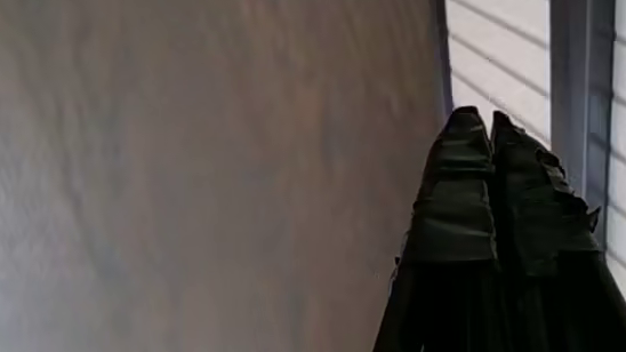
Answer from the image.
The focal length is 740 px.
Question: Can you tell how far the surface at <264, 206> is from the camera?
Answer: Somewhere near 0.535 m.

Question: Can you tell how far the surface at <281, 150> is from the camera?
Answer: Somewhere near 0.521 m.

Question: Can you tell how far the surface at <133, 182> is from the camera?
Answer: Somewhere near 0.504 m.

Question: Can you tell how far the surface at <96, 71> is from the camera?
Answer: Somewhere near 0.469 m.

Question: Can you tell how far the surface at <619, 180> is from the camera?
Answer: Somewhere near 0.248 m.

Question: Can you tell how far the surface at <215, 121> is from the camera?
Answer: Somewhere near 0.500 m.

